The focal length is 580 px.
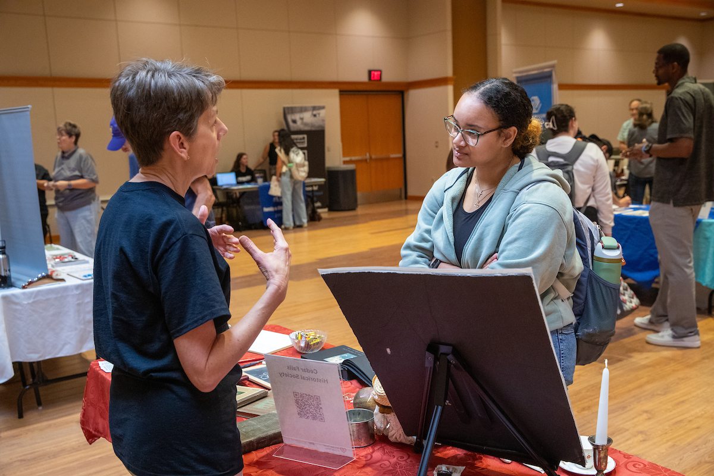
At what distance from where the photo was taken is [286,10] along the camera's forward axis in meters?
11.6

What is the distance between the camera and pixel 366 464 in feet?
4.25

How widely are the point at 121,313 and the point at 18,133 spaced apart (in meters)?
2.65

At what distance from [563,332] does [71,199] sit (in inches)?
216

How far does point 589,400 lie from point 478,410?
2.36m

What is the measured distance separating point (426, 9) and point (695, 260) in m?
9.79

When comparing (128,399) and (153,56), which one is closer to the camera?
(128,399)

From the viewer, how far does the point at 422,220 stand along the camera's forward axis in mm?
1712

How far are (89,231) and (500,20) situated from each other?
33.3 ft

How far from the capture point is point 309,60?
12.0 metres

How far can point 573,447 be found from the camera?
1.05 meters

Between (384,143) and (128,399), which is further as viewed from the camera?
(384,143)

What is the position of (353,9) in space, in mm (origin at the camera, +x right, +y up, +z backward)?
(-70, 4907, -12492)

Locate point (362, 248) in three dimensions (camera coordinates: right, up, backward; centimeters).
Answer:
(7, -14, -771)

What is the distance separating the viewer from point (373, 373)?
1.74m

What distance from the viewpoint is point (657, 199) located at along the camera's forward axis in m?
3.87

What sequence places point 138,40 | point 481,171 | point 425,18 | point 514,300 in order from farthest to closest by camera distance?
point 425,18
point 138,40
point 481,171
point 514,300

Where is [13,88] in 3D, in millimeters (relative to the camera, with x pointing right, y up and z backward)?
(-5232, 2278, -8867)

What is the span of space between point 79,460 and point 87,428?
32.5 inches

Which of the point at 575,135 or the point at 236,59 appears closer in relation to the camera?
the point at 575,135

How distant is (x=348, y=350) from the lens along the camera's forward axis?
79.6 inches

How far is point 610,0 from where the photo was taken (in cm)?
1409

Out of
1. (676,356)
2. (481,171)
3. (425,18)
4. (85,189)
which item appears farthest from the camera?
(425,18)
